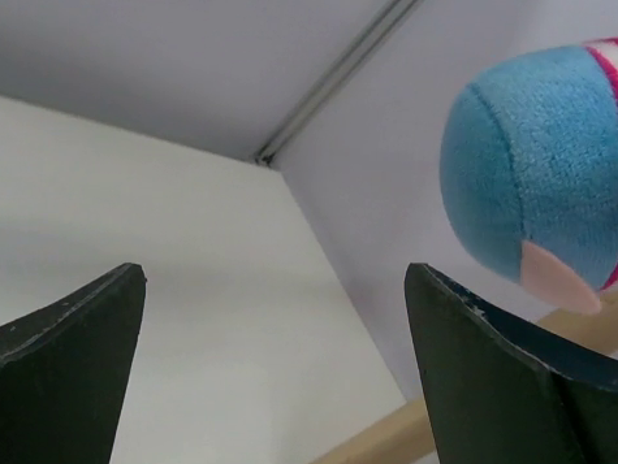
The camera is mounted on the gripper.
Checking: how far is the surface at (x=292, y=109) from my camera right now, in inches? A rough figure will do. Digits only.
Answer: 35
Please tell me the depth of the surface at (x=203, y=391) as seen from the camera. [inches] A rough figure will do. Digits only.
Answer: 19
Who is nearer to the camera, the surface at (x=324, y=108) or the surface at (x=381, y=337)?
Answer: surface at (x=381, y=337)
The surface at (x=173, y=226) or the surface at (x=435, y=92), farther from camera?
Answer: surface at (x=435, y=92)
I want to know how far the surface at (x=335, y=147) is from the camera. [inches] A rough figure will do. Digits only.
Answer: 34
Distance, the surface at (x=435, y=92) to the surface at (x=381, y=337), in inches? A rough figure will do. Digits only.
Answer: 15
